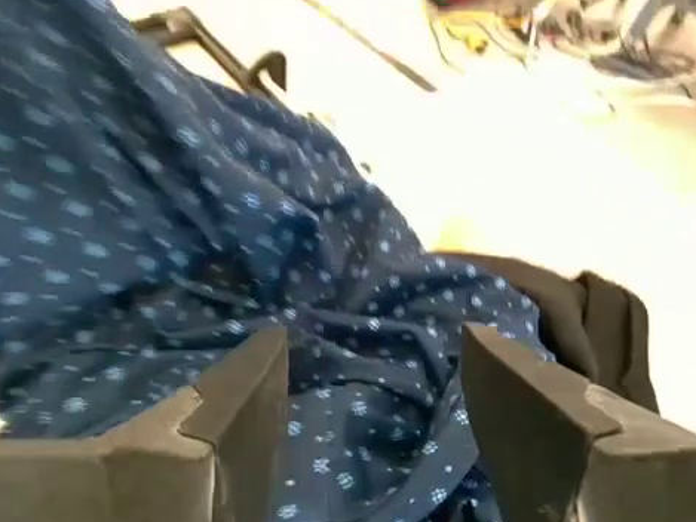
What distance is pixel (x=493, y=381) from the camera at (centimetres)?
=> approx. 9 centimetres
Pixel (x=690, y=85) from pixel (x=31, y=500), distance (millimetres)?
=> approx. 3127 millimetres
